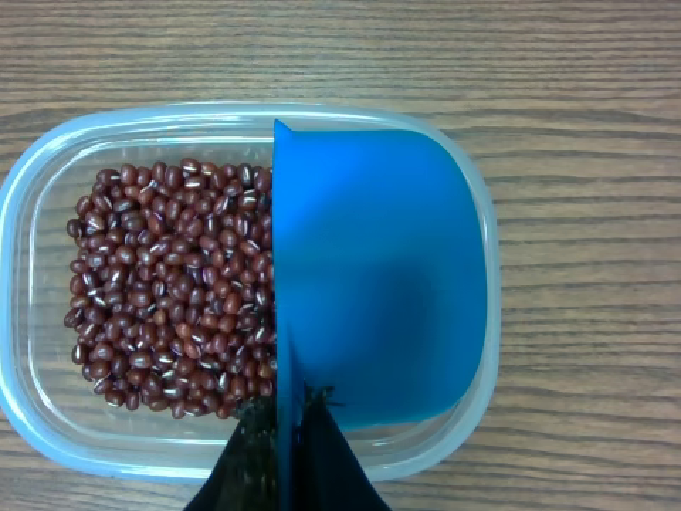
**Depth to point <193, 77>, please.
(A) 4.0 in
(B) 8.4 in
(C) 17.7 in**
(B) 8.4 in

**Please identify which of point <233, 71> and point <2, 291> is nearest the camera.
(A) point <233, 71>
(B) point <2, 291>**
(B) point <2, 291>

**Tell me how far into the scene point <412, 43> sits, measured from the camera.
(A) 8.7 in
(B) 13.8 in**
(A) 8.7 in

**Tell me the distance from the viewpoint to point <331, 73>.
(A) 5.1 in
(B) 3.1 in
(C) 1.9 in
(D) 8.5 in**
(D) 8.5 in

**Where along the depth axis is point <109, 39>, counting from the camera?
(A) 14.5 in
(B) 8.3 in**
(B) 8.3 in

**Let me know the depth of point <619, 354>.
(A) 8.8 in
(B) 2.3 in
(C) 4.5 in**
(A) 8.8 in

**If you stretched a string from point <331, 73> straight to point <109, 39>, how long would it be?
(A) 1.2 in
(B) 2.2 in
(C) 4.2 in
(D) 8.0 in**
(C) 4.2 in

